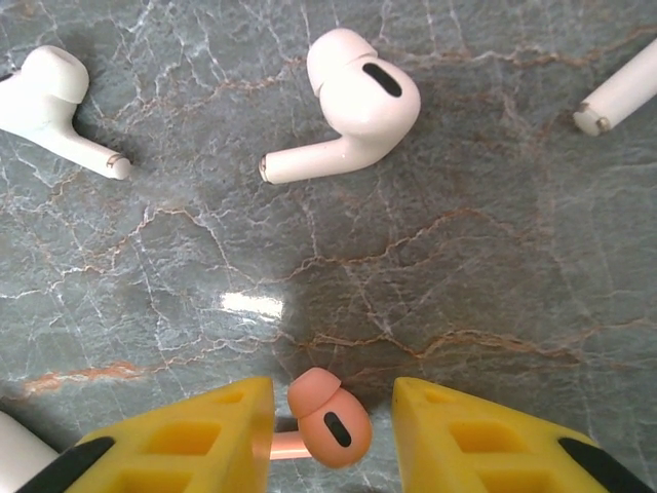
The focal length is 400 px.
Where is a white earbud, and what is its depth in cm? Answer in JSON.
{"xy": [42, 95], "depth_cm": 8.6}
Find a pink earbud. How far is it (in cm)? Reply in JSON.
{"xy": [334, 435], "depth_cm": 8.6}
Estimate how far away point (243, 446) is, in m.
0.065
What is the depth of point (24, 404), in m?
0.135
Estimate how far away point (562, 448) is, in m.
0.061
